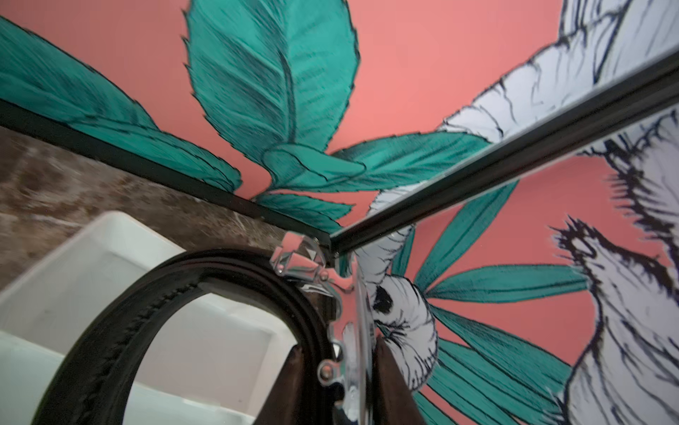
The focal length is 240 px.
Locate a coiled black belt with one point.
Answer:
(110, 331)

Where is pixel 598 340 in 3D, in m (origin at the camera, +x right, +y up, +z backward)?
(0.226, -0.104, -0.208)

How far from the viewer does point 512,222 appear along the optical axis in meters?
0.285

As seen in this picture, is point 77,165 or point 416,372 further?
point 416,372

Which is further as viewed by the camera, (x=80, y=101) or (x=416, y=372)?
(x=416, y=372)

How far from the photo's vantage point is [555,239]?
0.252 m

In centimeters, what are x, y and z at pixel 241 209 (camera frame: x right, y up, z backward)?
(-13.8, 0.3, -33.2)

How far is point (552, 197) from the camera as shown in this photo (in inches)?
10.45

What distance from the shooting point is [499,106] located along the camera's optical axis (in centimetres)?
25.7

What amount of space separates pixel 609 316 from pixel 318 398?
28.2cm

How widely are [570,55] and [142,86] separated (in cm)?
39.0

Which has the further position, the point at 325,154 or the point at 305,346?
the point at 325,154

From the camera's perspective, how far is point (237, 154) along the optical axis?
0.288m

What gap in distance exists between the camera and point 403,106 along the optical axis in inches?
9.81

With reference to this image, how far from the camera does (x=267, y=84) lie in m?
0.225

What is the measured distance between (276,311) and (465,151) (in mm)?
302

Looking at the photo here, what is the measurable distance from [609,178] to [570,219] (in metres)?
0.047

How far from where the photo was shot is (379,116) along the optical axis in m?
0.258
